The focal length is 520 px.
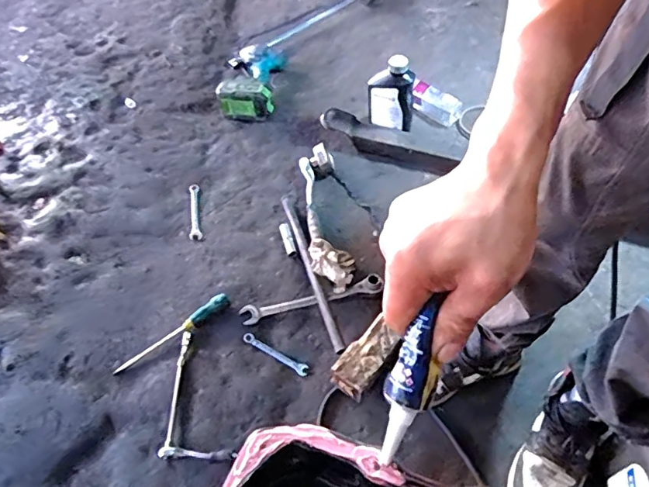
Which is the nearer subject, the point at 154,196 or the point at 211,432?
the point at 211,432

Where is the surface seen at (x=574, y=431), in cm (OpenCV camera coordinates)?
(38.9, 29.3, 78.0)

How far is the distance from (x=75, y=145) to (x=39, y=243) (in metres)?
0.314

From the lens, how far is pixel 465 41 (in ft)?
5.387

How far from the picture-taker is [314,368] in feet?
3.237

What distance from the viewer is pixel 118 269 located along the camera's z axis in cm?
113.3

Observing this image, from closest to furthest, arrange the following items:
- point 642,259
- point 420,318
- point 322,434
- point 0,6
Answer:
point 420,318 → point 322,434 → point 642,259 → point 0,6

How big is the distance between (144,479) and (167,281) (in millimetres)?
384

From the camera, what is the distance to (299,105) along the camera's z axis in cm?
144.4

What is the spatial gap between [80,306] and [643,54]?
1.031m

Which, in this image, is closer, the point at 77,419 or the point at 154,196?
the point at 77,419

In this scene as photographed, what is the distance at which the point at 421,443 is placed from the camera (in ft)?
3.032

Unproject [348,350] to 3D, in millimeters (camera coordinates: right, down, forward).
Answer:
(44, 192, 938)

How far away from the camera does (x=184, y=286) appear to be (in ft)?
3.593

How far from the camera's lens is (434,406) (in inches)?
37.32

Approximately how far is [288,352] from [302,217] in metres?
0.336

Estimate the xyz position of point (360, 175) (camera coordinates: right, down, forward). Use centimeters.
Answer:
(9.2, -16.9, 129.3)

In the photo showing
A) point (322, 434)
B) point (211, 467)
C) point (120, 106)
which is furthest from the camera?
point (120, 106)

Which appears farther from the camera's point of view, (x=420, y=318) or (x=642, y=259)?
(x=642, y=259)

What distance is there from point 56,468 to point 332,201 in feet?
2.446

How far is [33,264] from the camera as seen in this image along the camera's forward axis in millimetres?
1121

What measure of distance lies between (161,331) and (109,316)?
0.112m

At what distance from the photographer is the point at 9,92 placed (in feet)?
4.845
